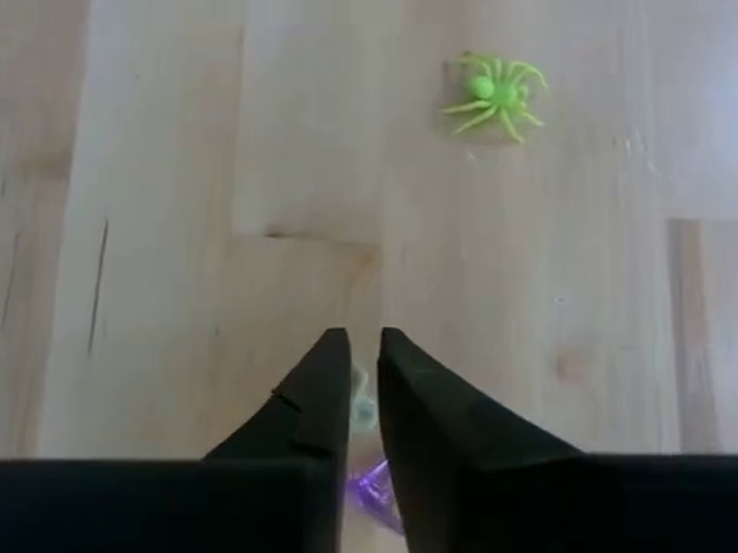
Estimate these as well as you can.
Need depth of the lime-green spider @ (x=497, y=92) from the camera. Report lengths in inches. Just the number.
6.2
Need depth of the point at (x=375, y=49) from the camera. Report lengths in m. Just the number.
0.153
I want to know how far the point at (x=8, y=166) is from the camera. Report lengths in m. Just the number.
0.129
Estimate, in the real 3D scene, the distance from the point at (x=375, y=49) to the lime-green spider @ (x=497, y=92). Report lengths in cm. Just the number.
3.9
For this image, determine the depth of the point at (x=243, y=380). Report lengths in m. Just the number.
0.132
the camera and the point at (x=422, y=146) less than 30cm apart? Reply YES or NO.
YES.
